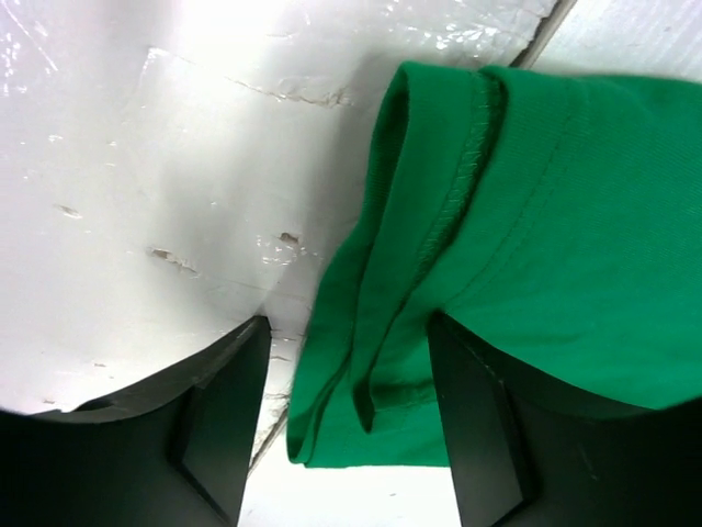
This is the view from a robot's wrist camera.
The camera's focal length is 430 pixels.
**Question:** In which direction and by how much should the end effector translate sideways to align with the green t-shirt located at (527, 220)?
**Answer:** 4.8 centimeters to the right

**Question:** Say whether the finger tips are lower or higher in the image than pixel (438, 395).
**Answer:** higher

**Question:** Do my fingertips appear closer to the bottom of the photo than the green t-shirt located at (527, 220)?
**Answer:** yes

